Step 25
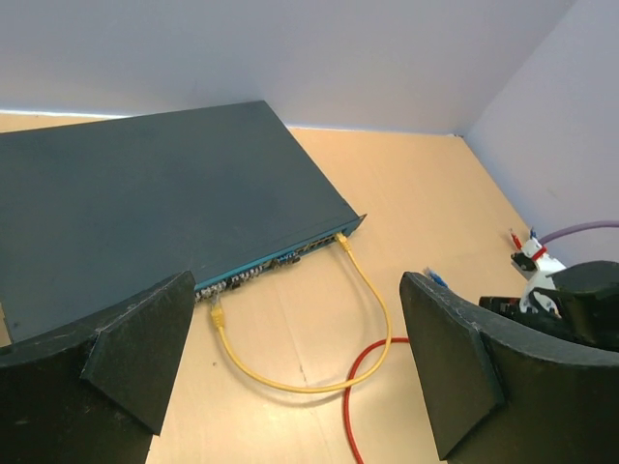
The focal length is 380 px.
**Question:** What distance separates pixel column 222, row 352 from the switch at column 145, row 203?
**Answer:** 20.5 centimeters.

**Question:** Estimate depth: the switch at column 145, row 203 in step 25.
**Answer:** 46.5 centimeters.

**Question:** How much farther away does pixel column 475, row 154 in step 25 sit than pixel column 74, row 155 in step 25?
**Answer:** 45.5 centimeters.

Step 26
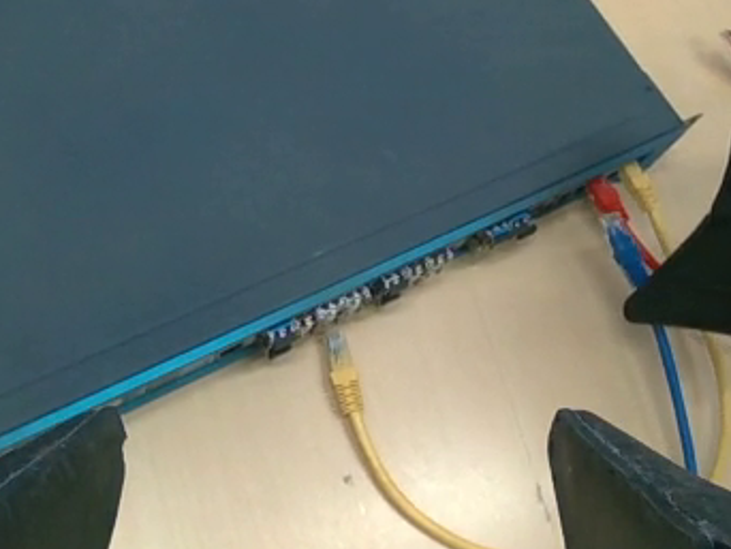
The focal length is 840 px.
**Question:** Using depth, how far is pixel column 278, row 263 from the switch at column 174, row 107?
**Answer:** 9.6 centimeters.

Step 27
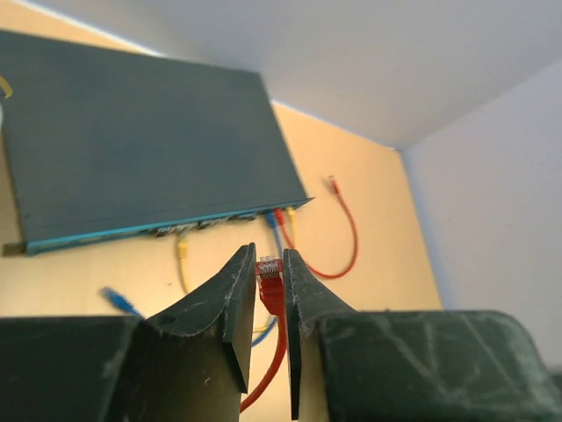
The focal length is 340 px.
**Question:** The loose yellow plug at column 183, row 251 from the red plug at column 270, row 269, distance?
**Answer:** 37.6 centimeters.

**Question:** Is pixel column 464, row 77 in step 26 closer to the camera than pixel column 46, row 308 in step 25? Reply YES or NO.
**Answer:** NO.

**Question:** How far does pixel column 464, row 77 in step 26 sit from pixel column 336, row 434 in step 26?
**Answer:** 21.1 centimeters.

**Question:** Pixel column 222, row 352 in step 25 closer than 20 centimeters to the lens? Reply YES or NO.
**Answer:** NO.

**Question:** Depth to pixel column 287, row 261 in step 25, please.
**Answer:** 51.4 centimeters.

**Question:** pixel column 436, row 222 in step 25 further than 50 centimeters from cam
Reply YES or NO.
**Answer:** YES.

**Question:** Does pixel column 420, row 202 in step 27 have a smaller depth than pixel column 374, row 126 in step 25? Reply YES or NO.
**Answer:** NO.

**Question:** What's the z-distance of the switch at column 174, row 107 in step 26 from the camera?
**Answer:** 41.7 centimeters.

